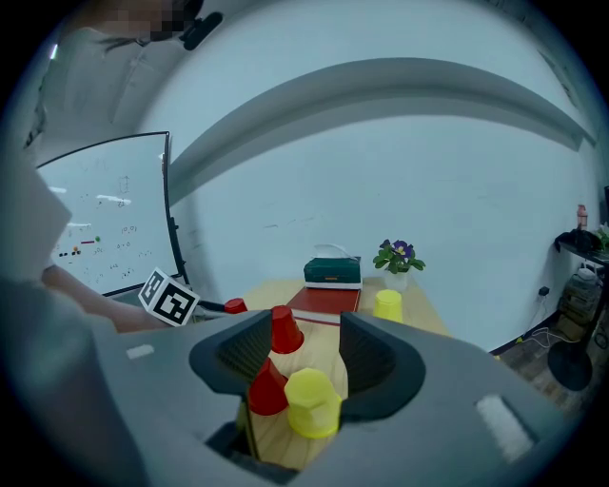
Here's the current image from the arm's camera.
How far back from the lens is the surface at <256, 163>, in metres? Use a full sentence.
The range from the camera to the surface at <256, 163> is 0.594 m.

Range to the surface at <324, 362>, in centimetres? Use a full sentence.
From where the picture was taken, the surface at <324, 362> is about 19.8 cm away.

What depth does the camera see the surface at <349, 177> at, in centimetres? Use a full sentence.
From the viewpoint of this photo, the surface at <349, 177> is 48.7 cm away.

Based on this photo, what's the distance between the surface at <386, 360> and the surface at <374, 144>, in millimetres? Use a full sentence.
The estimated distance from the surface at <374, 144> to the surface at <386, 360> is 599 mm.

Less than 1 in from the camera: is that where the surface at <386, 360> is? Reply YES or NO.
NO

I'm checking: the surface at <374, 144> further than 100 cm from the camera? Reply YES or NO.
NO

